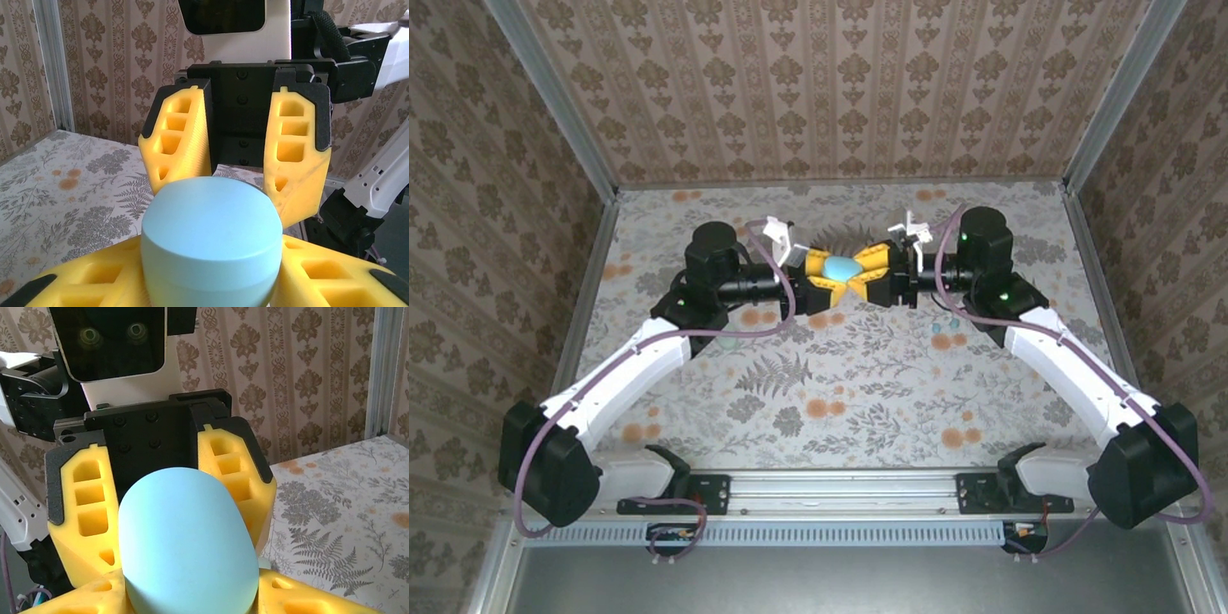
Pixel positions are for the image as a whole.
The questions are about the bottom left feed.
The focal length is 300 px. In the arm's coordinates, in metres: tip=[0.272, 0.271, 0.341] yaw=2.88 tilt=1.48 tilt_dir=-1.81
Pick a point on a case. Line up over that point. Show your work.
Case: pixel (185, 520)
Where the gripper would land: (191, 587)
Error right in the picture ≈ 0.003 m
Error up in the picture ≈ 0.009 m
Picture right, in the arm's axes = (cos(yaw), sin(yaw)) = (cos(2.88), sin(2.88)) = (-0.966, 0.259)
Picture up, in the arm's axes = (-sin(yaw), cos(yaw)) = (-0.259, -0.966)
Move = error right × picture right + error up × picture up = 0.003 × (-0.966, 0.259) + 0.009 × (-0.259, -0.966) = (-0.005, -0.008) m
Goal = tip + move = (0.272, 0.271) + (-0.005, -0.008) = (0.267, 0.263) m
Length of the move = √((-0.005)² + (-0.008)²) = 0.009 m
Already lined up (within 0.02 m)? 0.009 < 0.02, so yes
